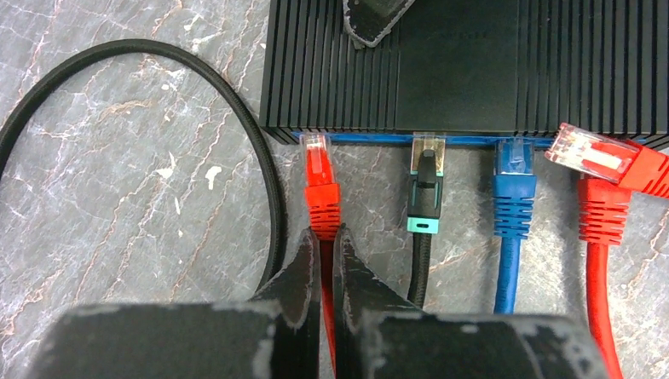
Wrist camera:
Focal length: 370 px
The spot at (87,169) appears at a camera distance of 186mm.
From where the picture was taken, the spot at (526,2) is about 124mm away.
The camera sees the spot at (361,267) at a depth of 103mm.
